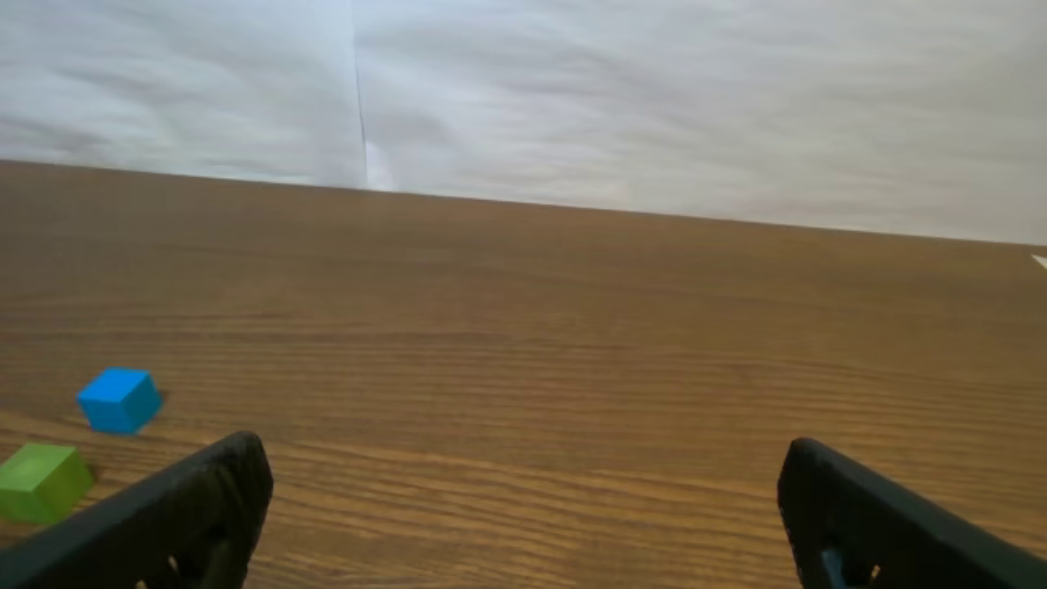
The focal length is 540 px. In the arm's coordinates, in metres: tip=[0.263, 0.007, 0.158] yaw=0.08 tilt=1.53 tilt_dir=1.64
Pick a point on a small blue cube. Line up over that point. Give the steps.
Small blue cube: at (118, 400)
Spot straight below the gripper: below the image
Offset right in the image: about -0.227 m
Offset up in the image: about 0.161 m
Image right, in the arm's axes = (cos(yaw), sin(yaw)) = (cos(0.08), sin(0.08)) = (0.997, 0.080)
Image up, in the arm's axes = (-sin(yaw), cos(yaw)) = (-0.080, 0.997)
Move = offset right * image right + offset up * image up = -0.227 * (0.997, 0.080) + 0.161 * (-0.080, 0.997) = (-0.239, 0.142) m
New position = tip + move = (0.263, 0.007) + (-0.239, 0.142) = (0.024, 0.149) m
Length of the move = sqrt((-0.239)^2 + 0.142^2) = 0.278 m
Lined up to begin with (within 0.02 m)? 0.278 >= 0.02, so no
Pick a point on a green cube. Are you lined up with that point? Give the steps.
Green cube: at (44, 476)
Spot straight below the gripper: below the image
Offset right in the image: about -0.224 m
Offset up in the image: about 0.103 m
Image right, in the arm's axes = (cos(yaw), sin(yaw)) = (cos(0.08), sin(0.08)) = (0.997, 0.080)
Image up, in the arm's axes = (-sin(yaw), cos(yaw)) = (-0.080, 0.997)
Move = offset right * image right + offset up * image up = -0.224 * (0.997, 0.080) + 0.103 * (-0.080, 0.997) = (-0.232, 0.085) m
New position = tip + move = (0.263, 0.007) + (-0.232, 0.085) = (0.031, 0.092) m
Length of the move = sqrt((-0.232)^2 + 0.085^2) = 0.247 m
Lined up (within 0.02 m)? 0.247 >= 0.02, so no
